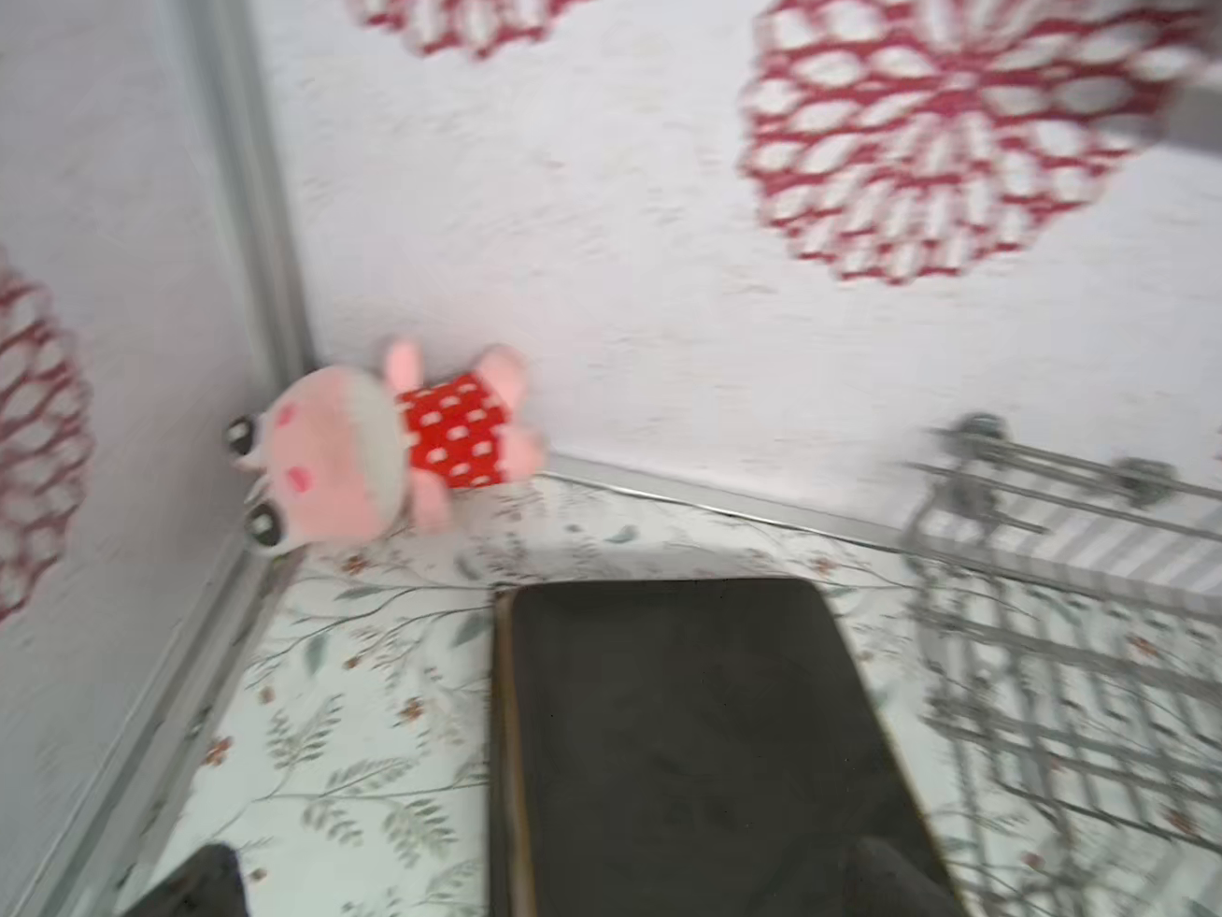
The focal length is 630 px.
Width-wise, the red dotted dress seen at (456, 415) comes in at 2.7 in.
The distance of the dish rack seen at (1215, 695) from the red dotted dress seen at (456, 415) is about 22.1 in.
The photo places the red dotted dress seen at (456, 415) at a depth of 17.0 in.
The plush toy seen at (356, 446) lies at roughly 15.4 in from the camera.
